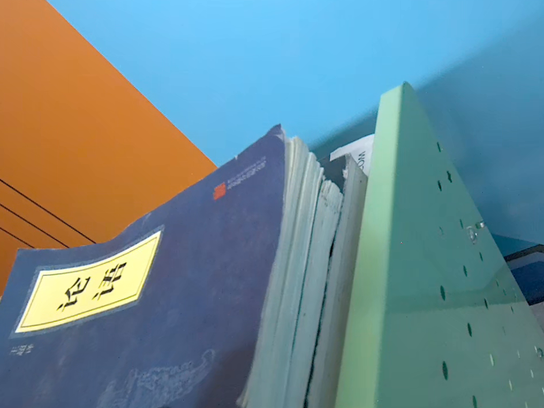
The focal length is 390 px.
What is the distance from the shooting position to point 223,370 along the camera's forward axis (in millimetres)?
107

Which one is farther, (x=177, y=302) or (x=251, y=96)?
(x=251, y=96)

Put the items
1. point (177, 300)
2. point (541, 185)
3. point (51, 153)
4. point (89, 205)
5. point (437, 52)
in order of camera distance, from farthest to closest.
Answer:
point (89, 205) → point (51, 153) → point (541, 185) → point (437, 52) → point (177, 300)

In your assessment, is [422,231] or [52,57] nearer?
[422,231]

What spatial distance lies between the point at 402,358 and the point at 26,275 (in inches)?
8.85

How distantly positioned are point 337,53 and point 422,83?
7.1cm

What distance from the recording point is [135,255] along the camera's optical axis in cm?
19.4

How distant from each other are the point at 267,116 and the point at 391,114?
0.602 ft

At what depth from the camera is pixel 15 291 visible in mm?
252

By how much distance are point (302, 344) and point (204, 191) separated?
8.9cm

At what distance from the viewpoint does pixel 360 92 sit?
12.20 inches

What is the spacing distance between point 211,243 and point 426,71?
0.734 feet

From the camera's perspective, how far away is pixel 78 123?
0.399 meters

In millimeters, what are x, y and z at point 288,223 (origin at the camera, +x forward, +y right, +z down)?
(127, 6, 6)

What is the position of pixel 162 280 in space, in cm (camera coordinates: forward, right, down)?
(16.3, -4.0, 2.8)

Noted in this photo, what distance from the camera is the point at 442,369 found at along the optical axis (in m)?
0.128

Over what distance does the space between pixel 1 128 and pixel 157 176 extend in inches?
5.43

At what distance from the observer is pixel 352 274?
13.6 centimetres

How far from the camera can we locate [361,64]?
0.968ft

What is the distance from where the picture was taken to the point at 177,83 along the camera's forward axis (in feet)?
1.131

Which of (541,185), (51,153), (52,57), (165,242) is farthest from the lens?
(51,153)

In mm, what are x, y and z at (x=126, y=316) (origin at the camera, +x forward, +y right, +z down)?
(168, -54, 41)

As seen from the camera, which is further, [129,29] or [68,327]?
[129,29]
